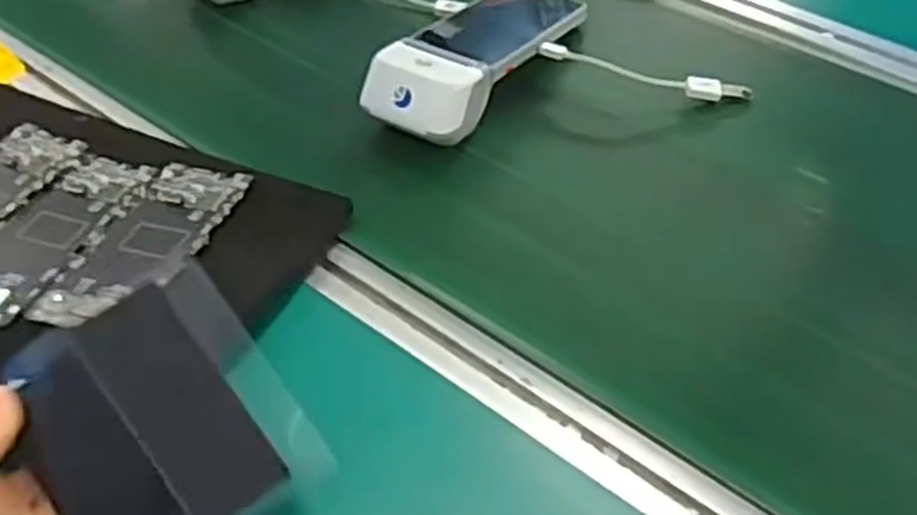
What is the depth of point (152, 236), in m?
0.561
